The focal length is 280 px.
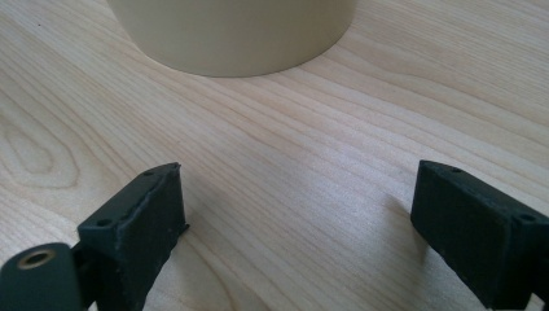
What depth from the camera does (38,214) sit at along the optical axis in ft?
0.334

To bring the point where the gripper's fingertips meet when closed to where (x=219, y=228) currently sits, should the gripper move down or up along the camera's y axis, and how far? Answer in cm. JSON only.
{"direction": "down", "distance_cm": 1.9}

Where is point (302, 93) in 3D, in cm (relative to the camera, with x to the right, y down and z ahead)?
(1.3, -2.8, 12.9)

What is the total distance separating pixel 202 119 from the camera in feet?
0.401

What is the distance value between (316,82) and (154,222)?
0.096 metres

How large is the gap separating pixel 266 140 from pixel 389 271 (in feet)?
0.215

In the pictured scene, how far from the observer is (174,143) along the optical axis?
11.7cm

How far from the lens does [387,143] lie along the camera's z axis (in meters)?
0.117

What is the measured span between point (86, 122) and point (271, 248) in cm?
9.6

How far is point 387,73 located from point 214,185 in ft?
0.318

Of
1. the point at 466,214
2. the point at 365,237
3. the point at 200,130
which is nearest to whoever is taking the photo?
the point at 466,214

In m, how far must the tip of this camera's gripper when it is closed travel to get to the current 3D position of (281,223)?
0.022

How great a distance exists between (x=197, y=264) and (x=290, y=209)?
0.037m

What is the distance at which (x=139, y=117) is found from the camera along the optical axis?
0.123m

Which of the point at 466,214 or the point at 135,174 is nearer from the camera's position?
the point at 466,214

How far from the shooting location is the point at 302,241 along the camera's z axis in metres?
0.097

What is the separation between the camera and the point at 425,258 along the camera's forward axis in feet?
0.311

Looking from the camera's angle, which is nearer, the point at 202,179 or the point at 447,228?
the point at 447,228

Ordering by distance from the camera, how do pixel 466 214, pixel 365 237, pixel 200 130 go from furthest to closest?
pixel 200 130 → pixel 365 237 → pixel 466 214

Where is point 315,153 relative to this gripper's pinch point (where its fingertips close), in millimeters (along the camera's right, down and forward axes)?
(8, -7, 2)

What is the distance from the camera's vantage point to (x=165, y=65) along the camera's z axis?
137 mm

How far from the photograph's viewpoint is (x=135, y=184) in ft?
0.229

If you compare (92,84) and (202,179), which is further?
(92,84)

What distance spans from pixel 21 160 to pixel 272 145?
0.333ft

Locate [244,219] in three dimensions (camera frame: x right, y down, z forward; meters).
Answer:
(-0.011, 0.023, 0.101)

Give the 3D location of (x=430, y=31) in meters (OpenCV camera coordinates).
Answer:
(0.084, -0.066, 0.150)

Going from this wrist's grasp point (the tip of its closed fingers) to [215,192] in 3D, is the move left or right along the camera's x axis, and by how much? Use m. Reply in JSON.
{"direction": "left", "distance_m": 0.031}
